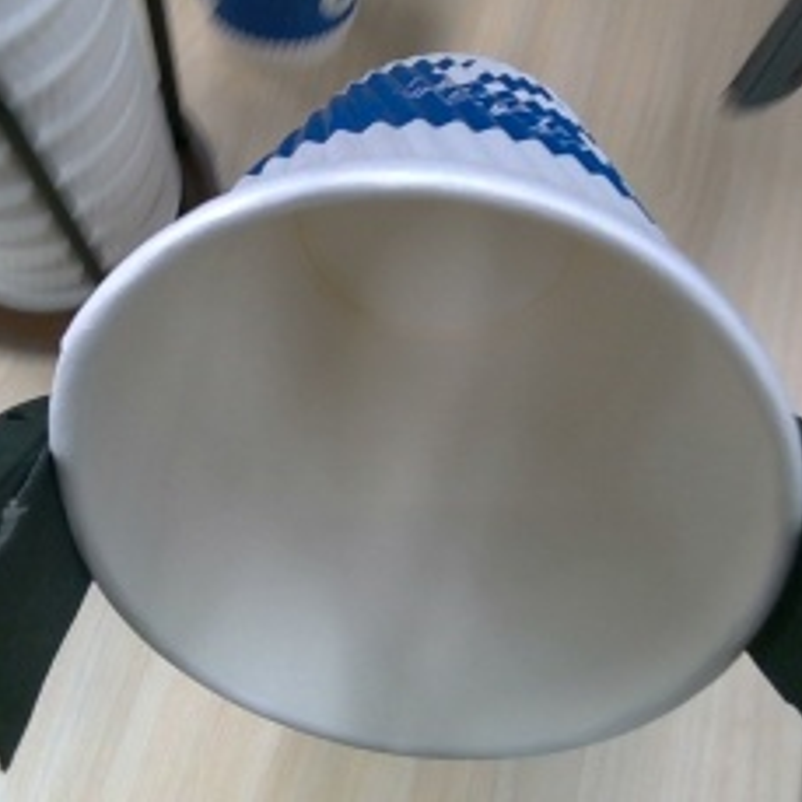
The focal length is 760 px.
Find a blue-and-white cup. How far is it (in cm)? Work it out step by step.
Pixel: (281, 5)
Edges: (211, 8), (355, 8)
Apparent size = 355 - 211 = 144 px
Physical size ≈ 5.0 cm
Depth = focal length · physical size / apparent size = 760 · 5.0 / 144 = 26.4 cm
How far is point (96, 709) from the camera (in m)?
0.215
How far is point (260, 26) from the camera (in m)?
0.263
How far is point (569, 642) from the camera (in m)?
0.094
